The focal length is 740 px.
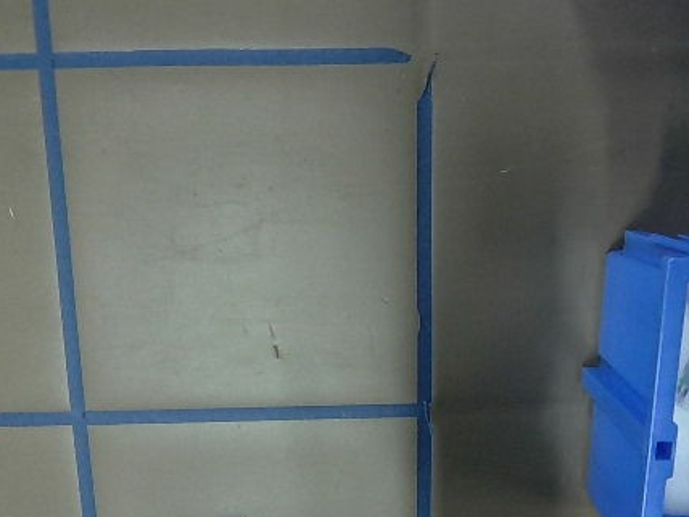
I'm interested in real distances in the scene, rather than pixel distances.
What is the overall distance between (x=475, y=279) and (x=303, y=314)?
119 millimetres

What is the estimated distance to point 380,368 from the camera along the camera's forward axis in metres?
0.509

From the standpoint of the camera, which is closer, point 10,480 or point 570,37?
point 570,37

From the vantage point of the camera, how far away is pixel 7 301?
0.517 meters

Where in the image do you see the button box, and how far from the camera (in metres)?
(652, 459), 0.368 metres

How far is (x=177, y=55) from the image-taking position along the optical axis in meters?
0.487

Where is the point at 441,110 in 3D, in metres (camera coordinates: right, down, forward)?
(0.063, -0.095, 0.482)

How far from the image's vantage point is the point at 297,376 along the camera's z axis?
51.3cm

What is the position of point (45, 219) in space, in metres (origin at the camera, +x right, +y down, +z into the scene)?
(-0.195, -0.025, 0.507)

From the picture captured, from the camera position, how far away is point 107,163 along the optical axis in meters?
0.500

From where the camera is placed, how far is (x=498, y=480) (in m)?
0.516

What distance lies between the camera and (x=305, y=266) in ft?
1.647

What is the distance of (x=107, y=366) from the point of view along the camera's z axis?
520 mm

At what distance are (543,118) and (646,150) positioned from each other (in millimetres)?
71

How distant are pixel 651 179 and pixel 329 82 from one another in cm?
22.0

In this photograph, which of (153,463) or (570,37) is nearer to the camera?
(570,37)

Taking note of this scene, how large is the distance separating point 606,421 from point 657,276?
0.420 ft
